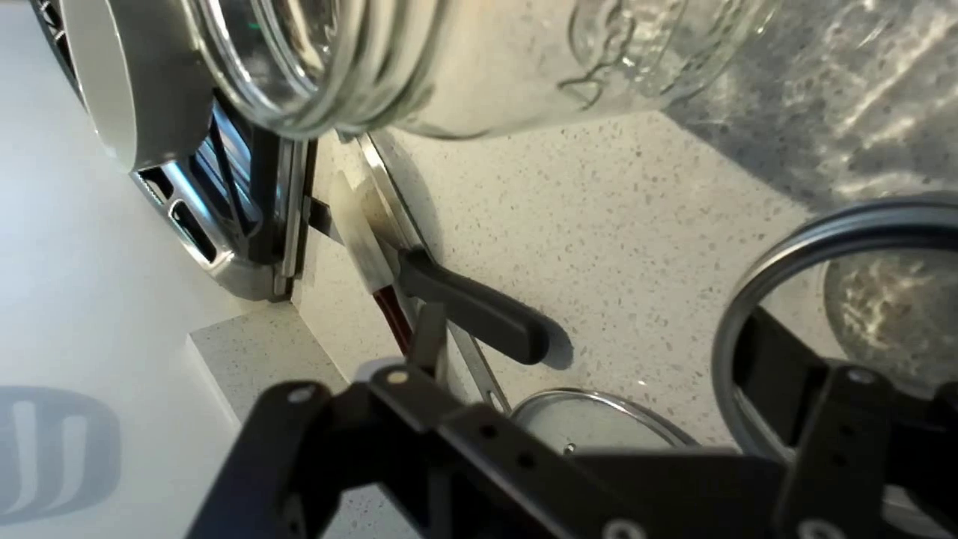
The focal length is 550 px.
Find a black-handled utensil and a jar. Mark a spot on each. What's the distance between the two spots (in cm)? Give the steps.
Black-handled utensil: pixel (483, 311), depth ≈ 32.6 cm
Jar: pixel (450, 69), depth ≈ 11.0 cm
Offset in the image plane ≈ 6.5 cm
Depth offset = 32.6 − 11.0 = 21.6 cm
Total distance = √(offset in the image plane² + depth offset²) = √(6.5² + 21.6²) = 22.6 cm
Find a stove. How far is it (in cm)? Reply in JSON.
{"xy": [224, 195], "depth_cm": 53.0}
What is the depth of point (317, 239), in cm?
50.2
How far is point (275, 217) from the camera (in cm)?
49.0
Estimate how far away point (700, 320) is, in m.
0.25
